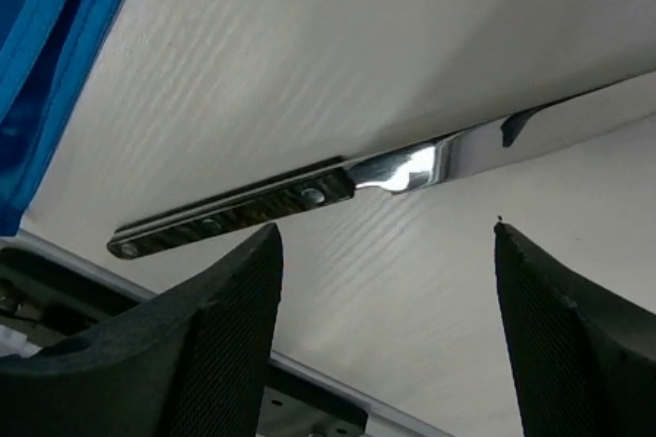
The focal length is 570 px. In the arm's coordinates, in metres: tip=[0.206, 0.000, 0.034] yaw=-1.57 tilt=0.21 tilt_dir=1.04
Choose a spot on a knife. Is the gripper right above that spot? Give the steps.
Knife: at (526, 135)
Where the gripper would land: (398, 164)
Error right in the picture ≈ 0.035 m
Error up in the picture ≈ 0.012 m
Picture right, in the arm's axes = (cos(yaw), sin(yaw)) = (cos(-1.57), sin(-1.57)) = (0.001, -1.000)
Picture up, in the arm's axes = (-sin(yaw), cos(yaw)) = (1.000, 0.001)
Move = error right · picture right + error up · picture up = 0.035 · (0.001, -1.000) + 0.012 · (1.000, 0.001) = (0.012, -0.035) m
Goal = tip + move = (0.206, 0.000) + (0.012, -0.035) = (0.218, -0.035) m
Distance to move = √(0.012² + (-0.035)²) = 0.037 m
Lined up (within 0.02 m)? 0.037 ≥ 0.02, so no
